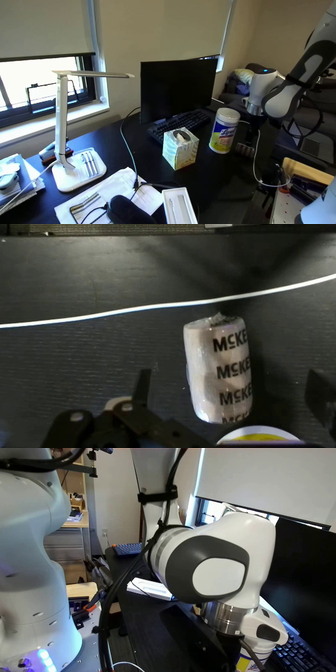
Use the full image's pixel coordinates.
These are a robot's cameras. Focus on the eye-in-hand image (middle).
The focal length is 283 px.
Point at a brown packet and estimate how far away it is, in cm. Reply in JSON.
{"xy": [218, 370], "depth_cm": 21.3}
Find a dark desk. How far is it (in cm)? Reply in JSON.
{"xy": [83, 366], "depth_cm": 28.9}
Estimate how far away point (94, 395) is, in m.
0.295
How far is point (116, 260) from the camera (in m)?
0.258
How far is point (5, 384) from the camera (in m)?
0.310
